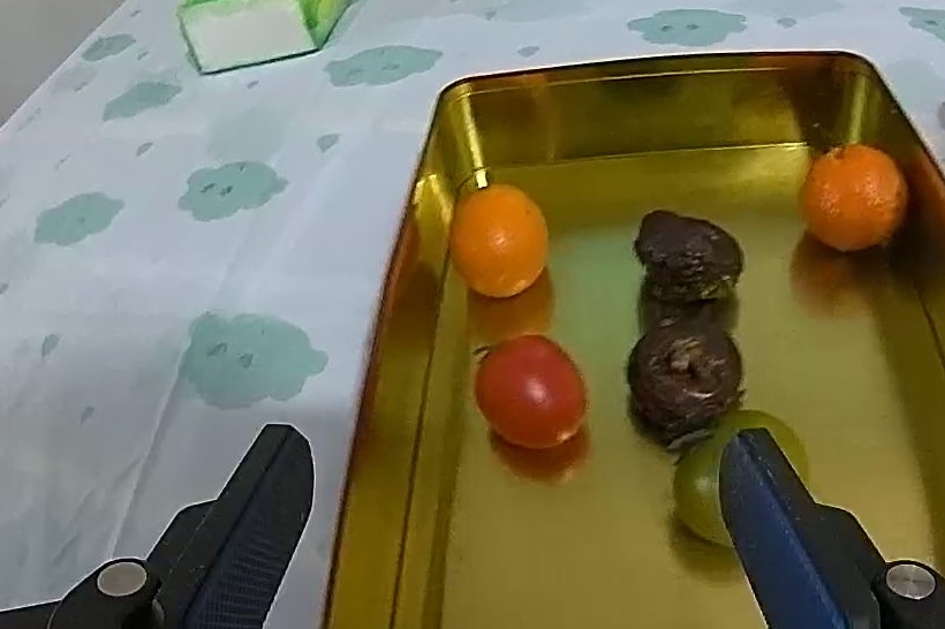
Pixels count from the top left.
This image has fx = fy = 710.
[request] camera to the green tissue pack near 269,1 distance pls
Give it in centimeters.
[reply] 40.4 cm or so.
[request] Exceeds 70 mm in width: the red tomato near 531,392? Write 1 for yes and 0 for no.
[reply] 0
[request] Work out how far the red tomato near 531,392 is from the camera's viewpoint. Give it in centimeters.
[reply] 19.8 cm or so.
